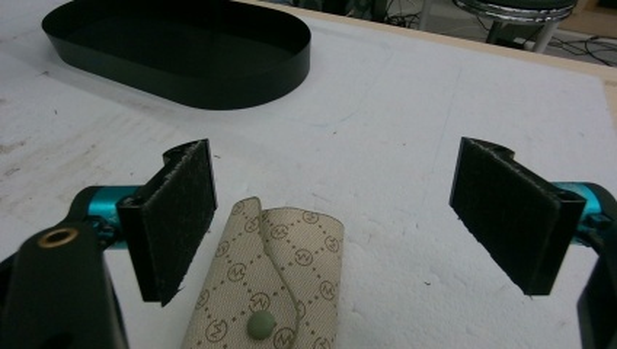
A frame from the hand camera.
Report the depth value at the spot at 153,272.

71 millimetres

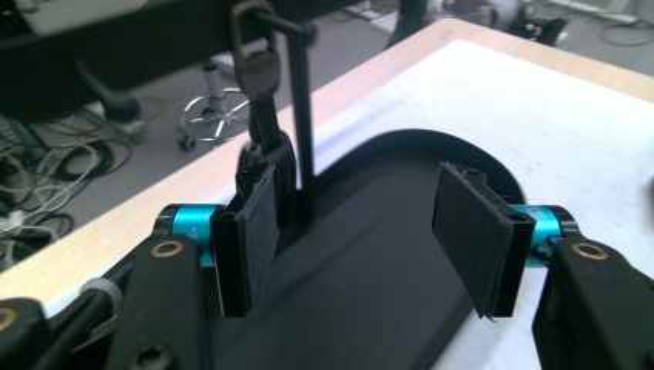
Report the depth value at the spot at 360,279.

253 millimetres

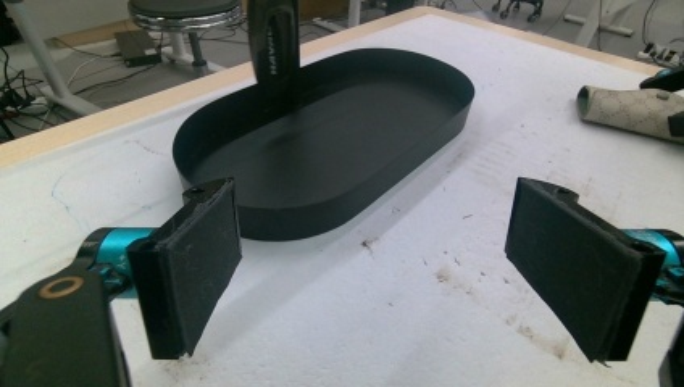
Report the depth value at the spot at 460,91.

360 millimetres

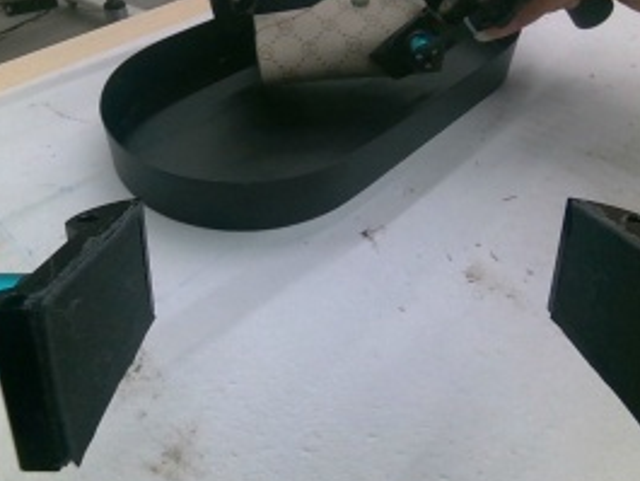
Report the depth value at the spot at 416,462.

178 millimetres

